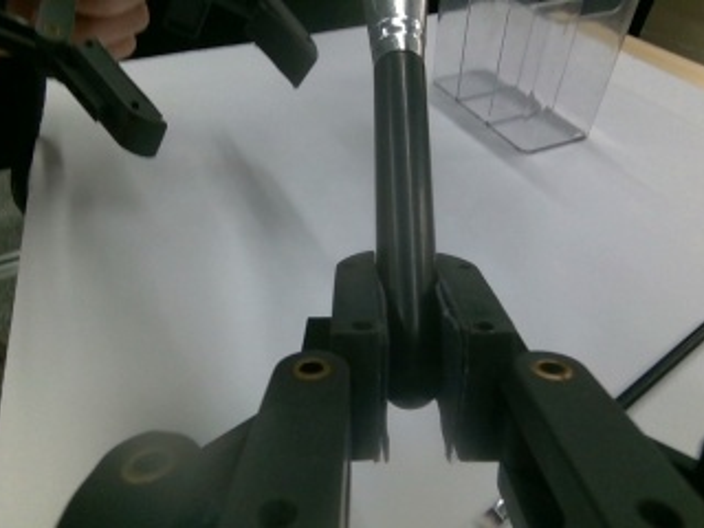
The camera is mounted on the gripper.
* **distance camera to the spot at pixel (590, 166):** 304 mm.
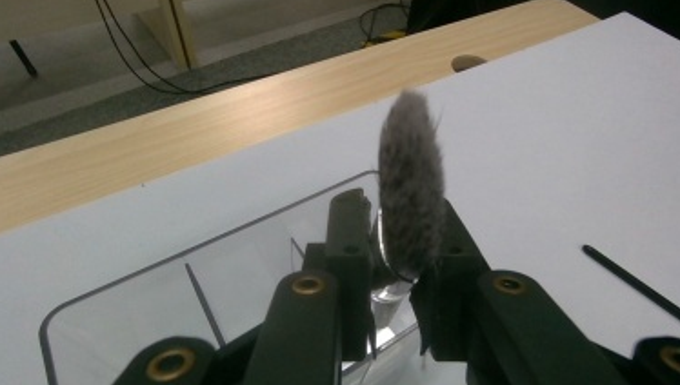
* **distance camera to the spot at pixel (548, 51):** 428 mm.
